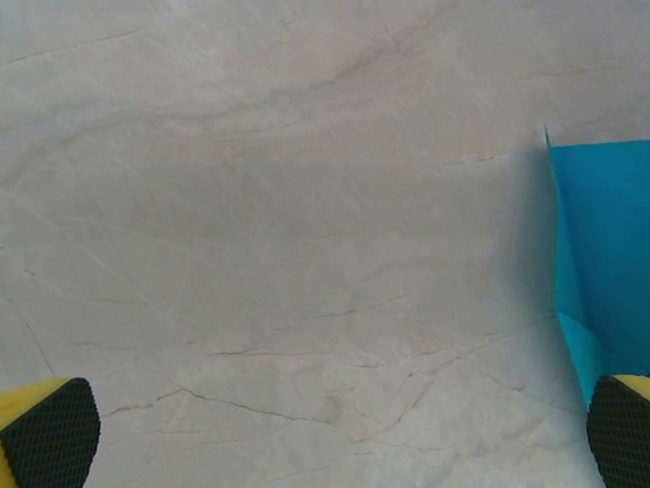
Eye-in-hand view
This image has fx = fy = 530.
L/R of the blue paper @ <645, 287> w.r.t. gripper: right
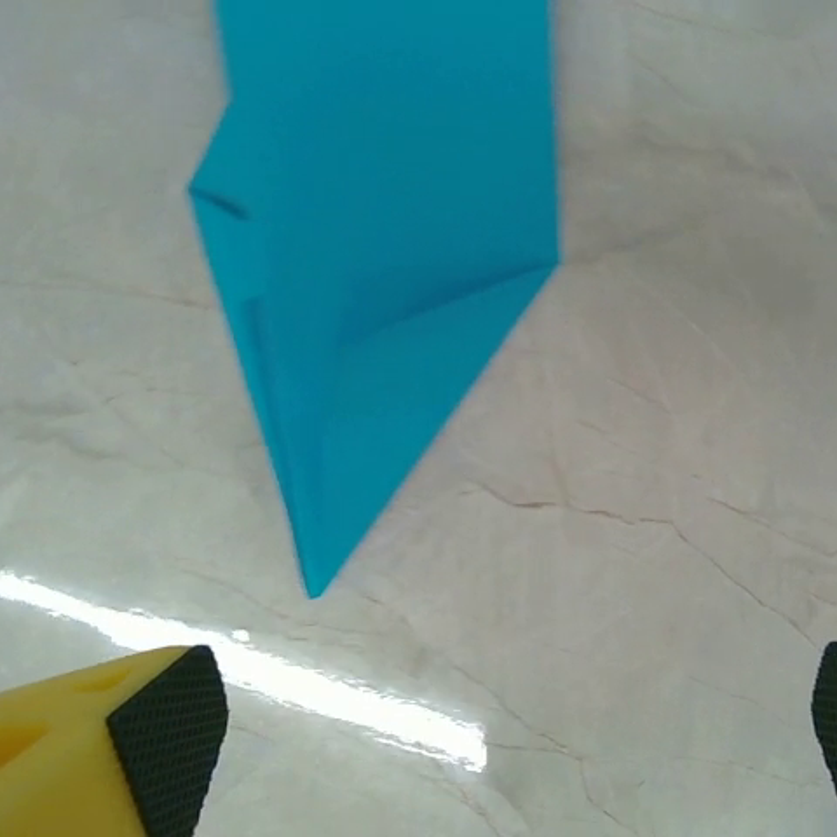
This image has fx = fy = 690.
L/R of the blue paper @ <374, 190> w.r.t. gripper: left
